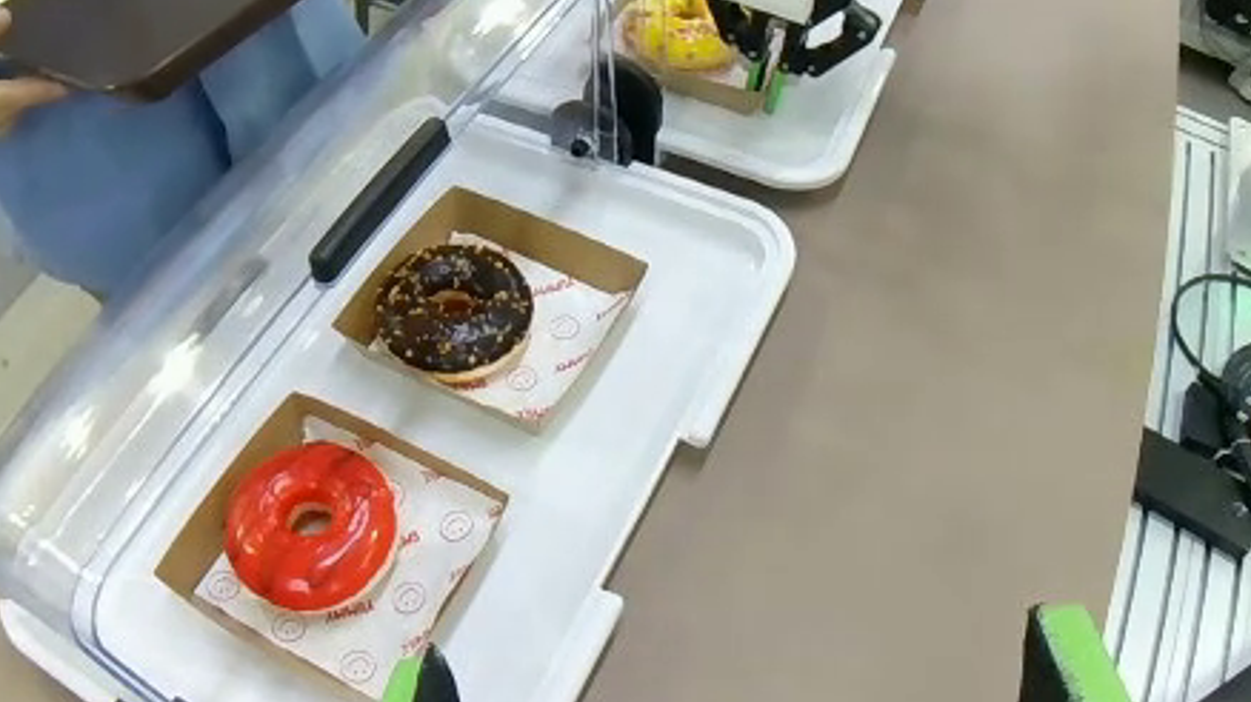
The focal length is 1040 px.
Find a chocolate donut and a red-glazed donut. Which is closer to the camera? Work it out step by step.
Chocolate donut: at (458, 306), depth ≈ 58.9 cm
Red-glazed donut: at (312, 520), depth ≈ 50.9 cm
Compare the depths: 50.9 < 58.9
Closer to the camera: red-glazed donut
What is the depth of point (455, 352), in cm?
57.0
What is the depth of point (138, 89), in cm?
45.8
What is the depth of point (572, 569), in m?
0.524
